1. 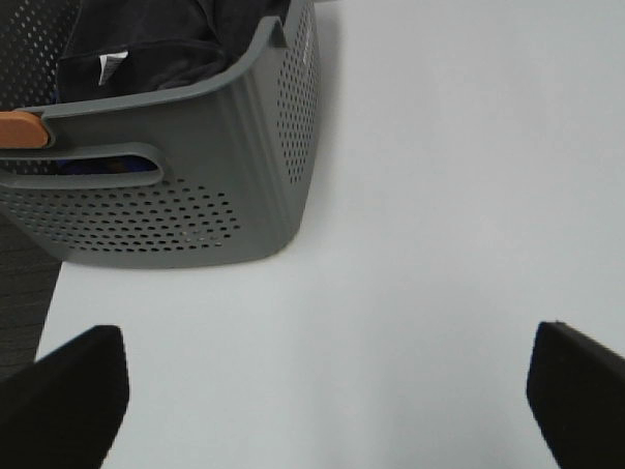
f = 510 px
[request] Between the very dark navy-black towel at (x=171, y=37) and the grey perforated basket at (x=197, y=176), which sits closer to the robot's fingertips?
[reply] The grey perforated basket.
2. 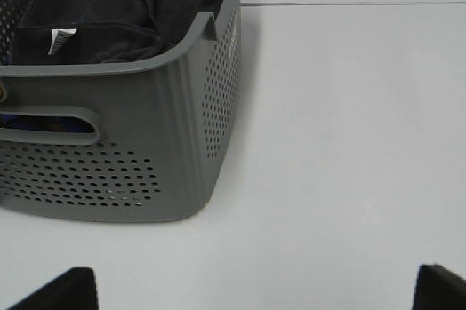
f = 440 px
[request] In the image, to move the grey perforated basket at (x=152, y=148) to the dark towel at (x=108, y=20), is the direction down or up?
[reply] Up.
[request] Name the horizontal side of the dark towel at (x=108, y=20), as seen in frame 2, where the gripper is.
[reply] Right.
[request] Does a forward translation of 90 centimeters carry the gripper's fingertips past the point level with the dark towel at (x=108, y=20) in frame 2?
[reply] Yes.
